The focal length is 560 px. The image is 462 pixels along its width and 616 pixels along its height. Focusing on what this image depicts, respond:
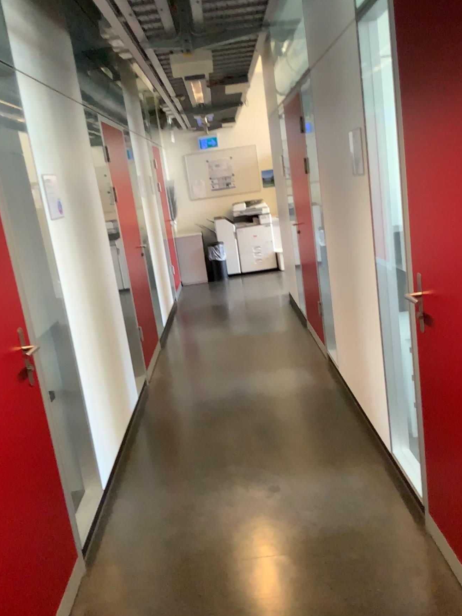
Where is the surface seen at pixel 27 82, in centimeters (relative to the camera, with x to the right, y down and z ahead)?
(-95, -105, 259)

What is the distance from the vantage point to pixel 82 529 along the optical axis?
2.57m

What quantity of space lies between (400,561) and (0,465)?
5.12 feet

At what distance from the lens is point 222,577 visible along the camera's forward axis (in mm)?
2290

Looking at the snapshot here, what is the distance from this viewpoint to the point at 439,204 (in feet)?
5.80

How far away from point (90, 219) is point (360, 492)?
215 cm

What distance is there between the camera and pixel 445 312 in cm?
193

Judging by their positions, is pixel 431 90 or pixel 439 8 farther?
pixel 431 90

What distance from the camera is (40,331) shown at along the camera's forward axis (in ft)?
8.16

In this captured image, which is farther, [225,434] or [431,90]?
[225,434]

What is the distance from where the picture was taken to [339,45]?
8.78ft

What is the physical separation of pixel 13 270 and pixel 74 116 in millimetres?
1528

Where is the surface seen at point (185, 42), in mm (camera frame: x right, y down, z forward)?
(-243, -1425, 2992)

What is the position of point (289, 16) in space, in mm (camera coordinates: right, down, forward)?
(324, -1630, 3121)

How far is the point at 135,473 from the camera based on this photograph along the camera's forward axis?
3187mm

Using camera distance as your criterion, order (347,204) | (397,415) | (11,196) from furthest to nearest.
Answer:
(347,204) > (397,415) > (11,196)

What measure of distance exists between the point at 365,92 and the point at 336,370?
224 centimetres

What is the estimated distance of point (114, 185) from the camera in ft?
14.4

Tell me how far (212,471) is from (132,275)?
6.56 ft

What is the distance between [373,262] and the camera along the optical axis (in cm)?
272

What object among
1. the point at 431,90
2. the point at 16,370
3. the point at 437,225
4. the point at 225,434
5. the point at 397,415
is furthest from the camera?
the point at 225,434

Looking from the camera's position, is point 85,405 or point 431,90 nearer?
point 431,90

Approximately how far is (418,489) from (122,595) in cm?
128
